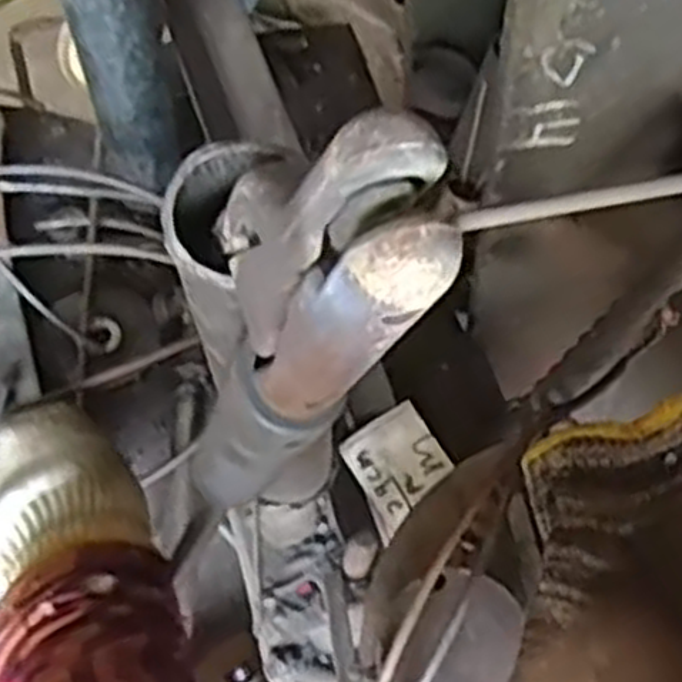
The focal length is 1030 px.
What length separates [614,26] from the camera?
0.49 metres

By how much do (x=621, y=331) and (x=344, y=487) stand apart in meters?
0.18

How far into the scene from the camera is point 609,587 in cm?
41.2

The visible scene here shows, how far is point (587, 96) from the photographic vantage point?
0.53m

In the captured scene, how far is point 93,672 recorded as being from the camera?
39.4cm

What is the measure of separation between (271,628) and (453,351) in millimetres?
220

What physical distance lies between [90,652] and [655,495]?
0.24 meters

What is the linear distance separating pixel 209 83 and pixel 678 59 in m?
0.33

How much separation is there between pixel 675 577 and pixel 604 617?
3.3 cm

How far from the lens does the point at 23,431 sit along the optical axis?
523 millimetres

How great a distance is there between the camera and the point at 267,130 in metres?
0.67

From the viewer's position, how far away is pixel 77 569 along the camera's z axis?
45.1 cm

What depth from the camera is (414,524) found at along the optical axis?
1.780ft

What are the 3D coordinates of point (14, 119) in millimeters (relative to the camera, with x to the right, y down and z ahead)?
(-239, -163, 791)

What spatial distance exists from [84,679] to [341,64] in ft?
1.92

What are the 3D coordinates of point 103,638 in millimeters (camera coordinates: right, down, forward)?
(-93, 118, 414)

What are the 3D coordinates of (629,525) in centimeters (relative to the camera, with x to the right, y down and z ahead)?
(12.4, 7.9, 43.0)

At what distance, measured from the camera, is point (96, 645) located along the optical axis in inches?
16.08
